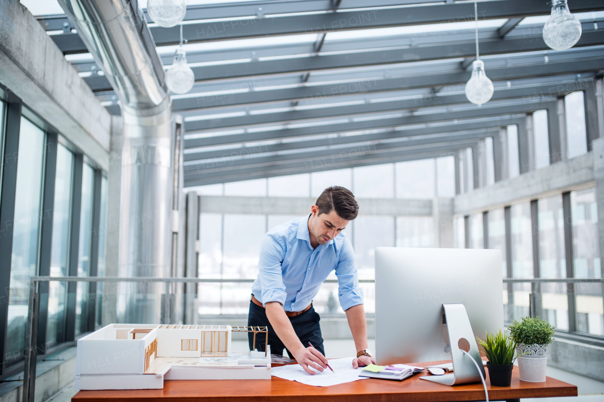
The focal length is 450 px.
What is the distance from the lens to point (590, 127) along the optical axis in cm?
671

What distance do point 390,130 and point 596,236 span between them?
383 cm

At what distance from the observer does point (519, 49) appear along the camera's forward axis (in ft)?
16.6

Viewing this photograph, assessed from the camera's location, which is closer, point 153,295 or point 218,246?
point 153,295

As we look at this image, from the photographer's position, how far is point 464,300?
175 centimetres

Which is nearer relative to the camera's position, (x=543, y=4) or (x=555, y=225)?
(x=543, y=4)

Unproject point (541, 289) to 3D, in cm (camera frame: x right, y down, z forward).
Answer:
(210, 78, 396)

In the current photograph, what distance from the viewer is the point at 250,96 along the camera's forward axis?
6.04 meters

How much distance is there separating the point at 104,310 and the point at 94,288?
218 mm

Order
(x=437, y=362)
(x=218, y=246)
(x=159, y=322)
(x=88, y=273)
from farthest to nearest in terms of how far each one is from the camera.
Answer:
(x=218, y=246)
(x=88, y=273)
(x=159, y=322)
(x=437, y=362)

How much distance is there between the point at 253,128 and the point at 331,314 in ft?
13.4

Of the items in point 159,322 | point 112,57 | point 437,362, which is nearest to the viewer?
point 437,362

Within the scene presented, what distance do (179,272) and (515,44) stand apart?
6.91 meters

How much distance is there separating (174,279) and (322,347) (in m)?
1.62

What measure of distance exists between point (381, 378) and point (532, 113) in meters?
7.80

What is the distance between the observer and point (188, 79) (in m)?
3.38

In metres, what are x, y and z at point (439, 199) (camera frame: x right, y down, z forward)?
(3.25, -0.04, 10.66)

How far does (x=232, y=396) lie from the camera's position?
147 cm

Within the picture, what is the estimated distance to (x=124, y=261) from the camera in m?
4.20

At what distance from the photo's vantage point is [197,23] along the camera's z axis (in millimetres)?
4273

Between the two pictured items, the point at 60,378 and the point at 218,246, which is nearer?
the point at 60,378

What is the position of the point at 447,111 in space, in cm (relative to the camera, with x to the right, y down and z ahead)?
(247, -152, 766)

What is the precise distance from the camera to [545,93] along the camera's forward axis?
7.11 meters
